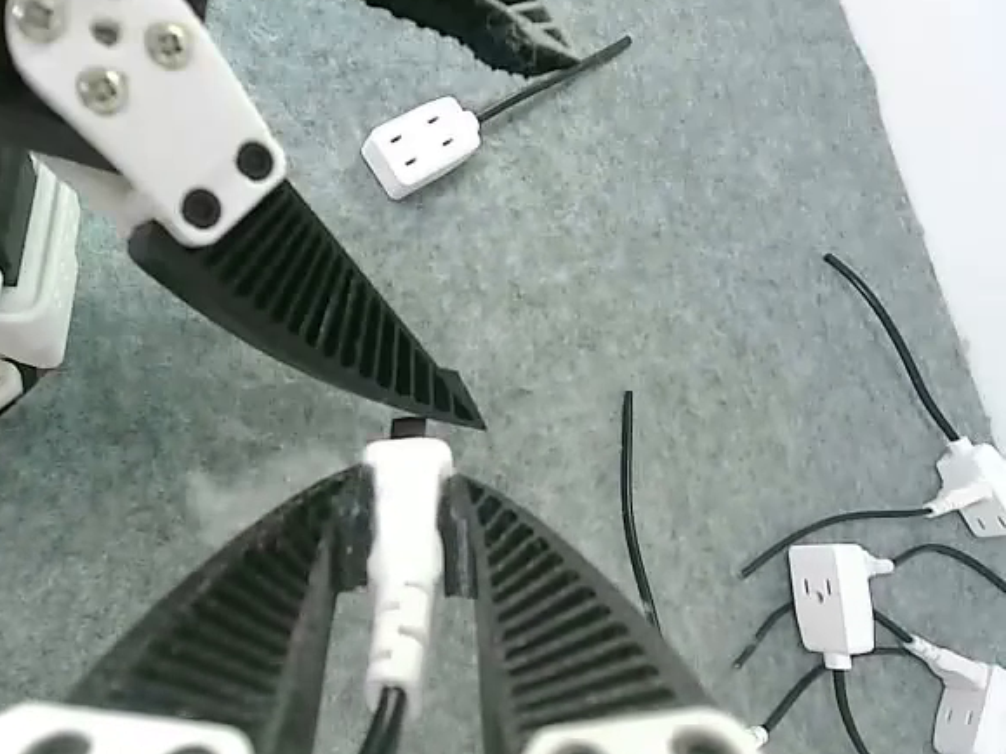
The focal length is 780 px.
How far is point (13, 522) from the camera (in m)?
0.276
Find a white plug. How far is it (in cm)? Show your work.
Position in the image: (829, 574)
Edge pixels: (841, 544), (841, 669)
Apparent span = 669 − 544 = 125 px
Physical span ≈ 5.7 cm
Distance = focal length × physical span / apparent span = 780 × 5.7 / 125 = 35.6 cm
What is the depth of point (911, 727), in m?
0.402
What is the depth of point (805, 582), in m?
0.382
